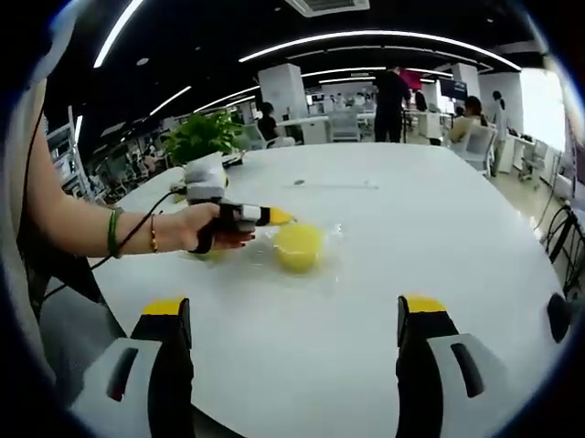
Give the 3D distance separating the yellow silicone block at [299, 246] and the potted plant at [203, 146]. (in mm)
Approx. 651 millimetres.

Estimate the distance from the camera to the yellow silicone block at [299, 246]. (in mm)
Approx. 284 millimetres.

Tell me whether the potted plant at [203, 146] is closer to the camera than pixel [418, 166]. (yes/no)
No.

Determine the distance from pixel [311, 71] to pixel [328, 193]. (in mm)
Approx. 6088 millimetres.

